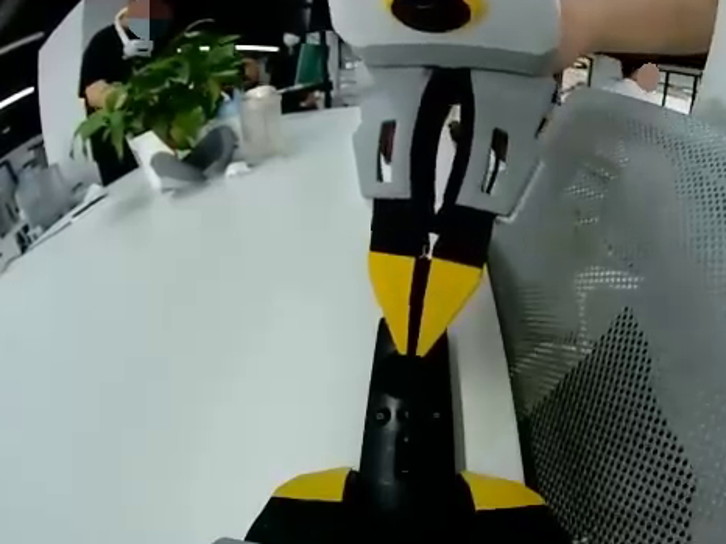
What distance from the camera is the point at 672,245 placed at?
0.107 meters

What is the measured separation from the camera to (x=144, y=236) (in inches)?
14.87

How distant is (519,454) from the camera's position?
0.381 ft

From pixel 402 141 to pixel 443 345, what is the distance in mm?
97

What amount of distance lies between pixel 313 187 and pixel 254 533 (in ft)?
1.322

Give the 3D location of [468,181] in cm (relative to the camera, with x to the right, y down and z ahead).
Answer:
(3.9, -3.5, 11.7)

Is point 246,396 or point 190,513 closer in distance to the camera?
point 190,513

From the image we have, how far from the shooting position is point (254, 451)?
13.4 cm

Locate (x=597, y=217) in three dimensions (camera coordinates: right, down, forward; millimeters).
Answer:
(138, -37, 160)

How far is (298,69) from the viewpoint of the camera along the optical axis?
140.5cm

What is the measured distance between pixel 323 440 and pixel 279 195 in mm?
340

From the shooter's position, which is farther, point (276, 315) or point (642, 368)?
point (276, 315)

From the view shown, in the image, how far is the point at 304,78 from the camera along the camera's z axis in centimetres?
144.7

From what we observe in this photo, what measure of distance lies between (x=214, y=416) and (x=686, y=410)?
233 mm

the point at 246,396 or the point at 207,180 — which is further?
the point at 207,180

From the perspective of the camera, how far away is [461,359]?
0.549ft

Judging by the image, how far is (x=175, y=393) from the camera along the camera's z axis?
0.165 metres

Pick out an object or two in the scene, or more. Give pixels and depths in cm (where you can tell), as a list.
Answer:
- slim black remote control (404, 437): 10.7 cm
- bare forearm (630, 16)
- potted plant (170, 86): 44.5 cm
- white table (162, 374): 17.7 cm
- seated person (131, 39)
